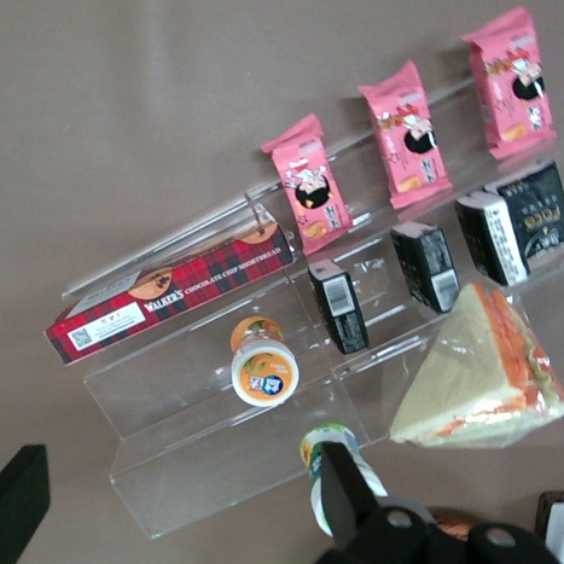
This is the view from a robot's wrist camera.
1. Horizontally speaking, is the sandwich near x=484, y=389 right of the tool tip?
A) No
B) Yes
B
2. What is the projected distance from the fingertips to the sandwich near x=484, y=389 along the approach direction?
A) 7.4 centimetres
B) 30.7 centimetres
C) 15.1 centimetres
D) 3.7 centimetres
C
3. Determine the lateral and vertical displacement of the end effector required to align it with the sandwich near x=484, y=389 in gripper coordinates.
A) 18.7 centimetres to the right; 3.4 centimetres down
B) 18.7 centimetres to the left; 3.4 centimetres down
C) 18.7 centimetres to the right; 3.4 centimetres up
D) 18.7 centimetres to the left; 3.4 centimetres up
A
